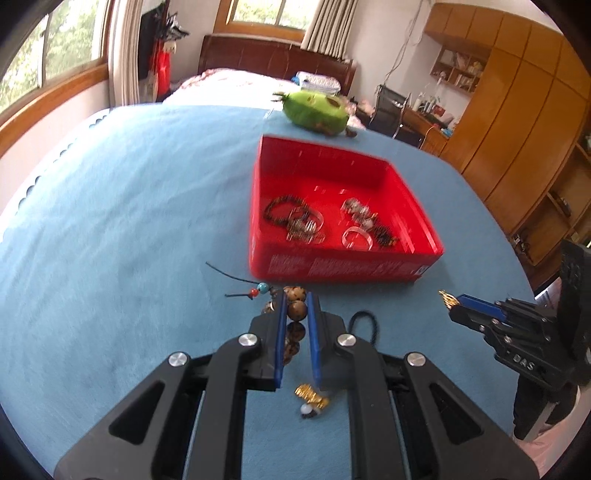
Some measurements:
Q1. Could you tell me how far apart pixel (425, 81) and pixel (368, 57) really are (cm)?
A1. About 91.4 centimeters apart.

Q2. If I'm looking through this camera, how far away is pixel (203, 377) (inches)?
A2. It's 2.5 inches away.

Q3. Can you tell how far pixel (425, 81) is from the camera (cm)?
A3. About 218.6 centimeters from the camera.

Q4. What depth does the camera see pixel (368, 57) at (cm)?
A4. The camera is 201.4 centimeters from pixel (368, 57).

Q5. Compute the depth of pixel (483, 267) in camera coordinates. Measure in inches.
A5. About 15.3 inches.

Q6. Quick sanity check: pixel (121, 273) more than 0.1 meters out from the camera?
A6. Yes.

